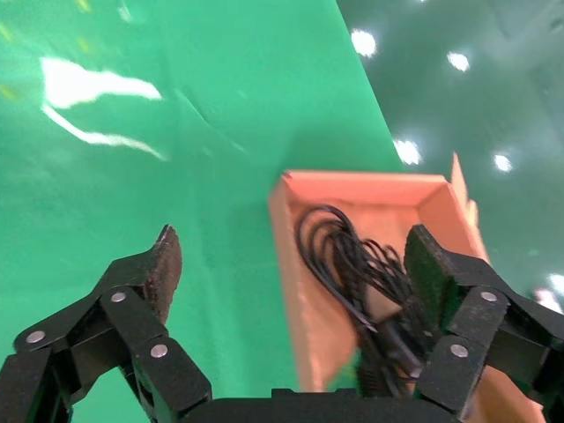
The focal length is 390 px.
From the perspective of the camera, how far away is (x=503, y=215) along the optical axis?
155.0 cm

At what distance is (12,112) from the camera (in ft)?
1.035

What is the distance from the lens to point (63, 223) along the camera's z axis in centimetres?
29.0

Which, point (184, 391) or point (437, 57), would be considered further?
point (437, 57)

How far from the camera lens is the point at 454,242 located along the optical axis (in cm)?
39.6

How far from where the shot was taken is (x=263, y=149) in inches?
15.82

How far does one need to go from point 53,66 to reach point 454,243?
1.399 ft

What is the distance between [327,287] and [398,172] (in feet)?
0.660

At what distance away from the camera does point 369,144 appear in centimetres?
47.0

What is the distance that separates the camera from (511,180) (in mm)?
1673

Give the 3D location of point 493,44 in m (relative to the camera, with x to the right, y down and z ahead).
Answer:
(1.126, -0.893, 2.095)

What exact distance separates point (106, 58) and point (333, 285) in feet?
1.028

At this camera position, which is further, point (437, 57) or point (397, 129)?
point (437, 57)

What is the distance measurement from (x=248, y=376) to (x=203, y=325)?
5.2 cm

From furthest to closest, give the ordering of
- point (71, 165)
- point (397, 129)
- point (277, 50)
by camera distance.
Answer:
1. point (397, 129)
2. point (277, 50)
3. point (71, 165)

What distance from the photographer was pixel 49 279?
0.268 metres

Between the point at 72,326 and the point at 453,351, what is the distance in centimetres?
8.9

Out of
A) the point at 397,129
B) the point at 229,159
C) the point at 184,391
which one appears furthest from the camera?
the point at 397,129

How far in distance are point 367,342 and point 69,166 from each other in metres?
0.289

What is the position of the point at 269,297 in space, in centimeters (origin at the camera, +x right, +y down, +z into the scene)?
(-1.1, 7.3, 32.7)

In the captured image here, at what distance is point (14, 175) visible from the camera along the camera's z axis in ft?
0.959

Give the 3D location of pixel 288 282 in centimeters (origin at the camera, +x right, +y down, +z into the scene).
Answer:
(0.5, 5.9, 32.1)

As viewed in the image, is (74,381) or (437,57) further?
(437,57)
